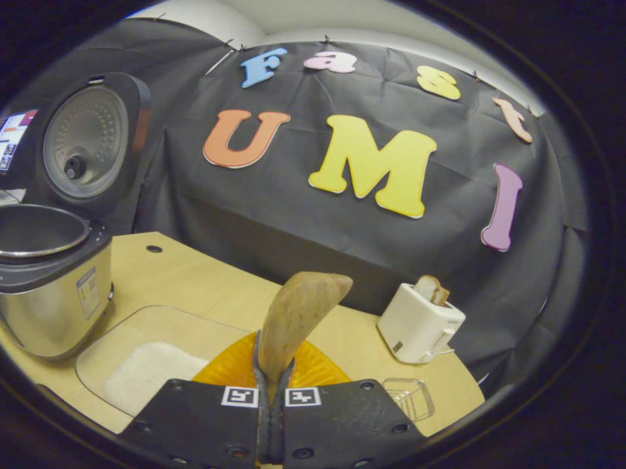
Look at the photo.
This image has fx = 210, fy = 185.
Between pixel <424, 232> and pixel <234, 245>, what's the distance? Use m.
roughly 0.63 m
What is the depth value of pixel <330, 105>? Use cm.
roughly 68 cm
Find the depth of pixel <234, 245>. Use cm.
roughly 72 cm
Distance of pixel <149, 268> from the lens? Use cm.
roughly 43 cm
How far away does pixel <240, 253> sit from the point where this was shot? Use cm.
roughly 72 cm
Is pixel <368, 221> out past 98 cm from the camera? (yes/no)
no
